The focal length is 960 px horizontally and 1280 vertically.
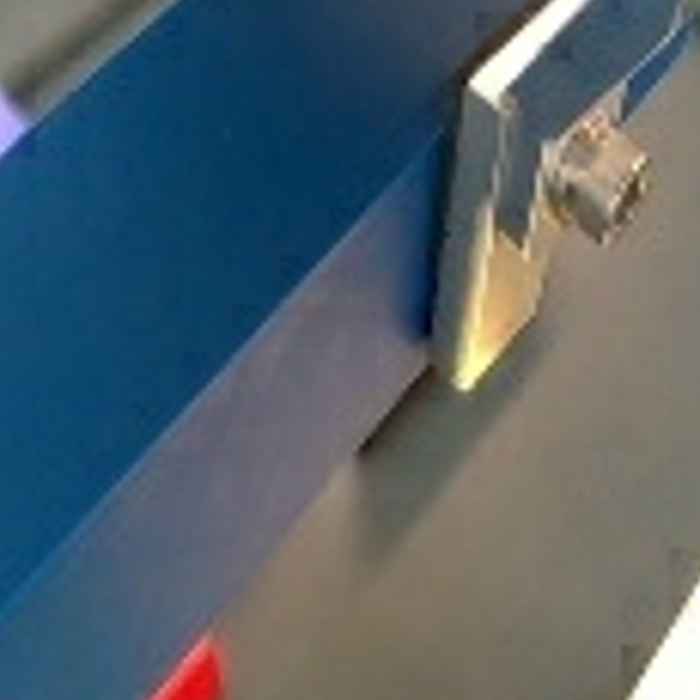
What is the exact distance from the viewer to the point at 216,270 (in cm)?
11.0

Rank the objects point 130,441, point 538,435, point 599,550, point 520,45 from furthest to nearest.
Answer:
point 538,435, point 599,550, point 520,45, point 130,441

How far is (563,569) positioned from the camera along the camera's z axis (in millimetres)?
356

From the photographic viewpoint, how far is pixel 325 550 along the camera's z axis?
35.6cm

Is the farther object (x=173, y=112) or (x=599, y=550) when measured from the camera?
(x=599, y=550)

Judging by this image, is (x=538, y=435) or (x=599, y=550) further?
(x=538, y=435)

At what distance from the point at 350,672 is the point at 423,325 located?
21.2 cm

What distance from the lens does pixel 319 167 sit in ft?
0.39

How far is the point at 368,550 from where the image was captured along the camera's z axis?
356 mm

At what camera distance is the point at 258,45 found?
5.04 inches

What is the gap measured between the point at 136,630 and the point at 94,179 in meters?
0.04

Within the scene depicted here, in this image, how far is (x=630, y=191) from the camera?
0.12 m

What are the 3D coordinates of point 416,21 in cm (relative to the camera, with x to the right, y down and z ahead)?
(0.9, -3.3, 13.1)

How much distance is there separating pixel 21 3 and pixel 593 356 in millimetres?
297

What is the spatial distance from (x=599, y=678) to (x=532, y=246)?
24.4 centimetres

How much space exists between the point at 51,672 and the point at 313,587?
25.1 cm

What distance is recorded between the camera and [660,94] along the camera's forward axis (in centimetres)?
47.5

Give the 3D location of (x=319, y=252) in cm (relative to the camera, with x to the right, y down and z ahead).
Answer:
(-0.4, -0.8, 11.2)

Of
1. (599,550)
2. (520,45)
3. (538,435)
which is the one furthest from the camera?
(538,435)

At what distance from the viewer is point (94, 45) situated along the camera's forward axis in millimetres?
484

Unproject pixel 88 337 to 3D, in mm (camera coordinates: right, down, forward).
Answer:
(-29, -1, 105)

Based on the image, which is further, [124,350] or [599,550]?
[599,550]

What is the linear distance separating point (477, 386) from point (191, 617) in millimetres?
278
